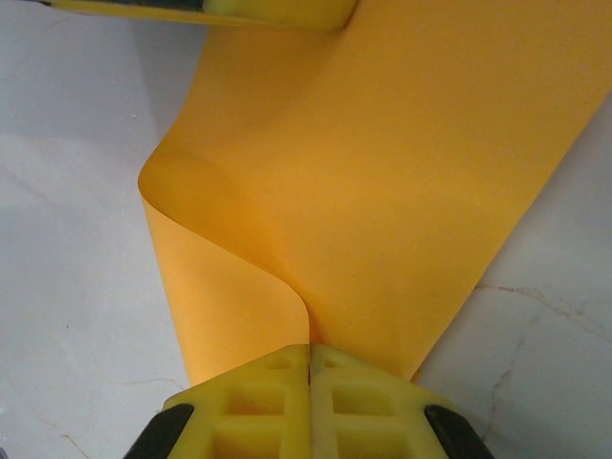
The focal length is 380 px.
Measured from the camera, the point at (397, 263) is 8.5 cm away.
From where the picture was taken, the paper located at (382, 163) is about 8.4 cm away.
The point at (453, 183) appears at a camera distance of 7.7 cm.
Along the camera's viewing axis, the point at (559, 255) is 7.0 cm out.
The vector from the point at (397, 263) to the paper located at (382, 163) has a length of 2.3 cm.
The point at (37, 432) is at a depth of 20.4 cm.
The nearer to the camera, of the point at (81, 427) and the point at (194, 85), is the point at (194, 85).
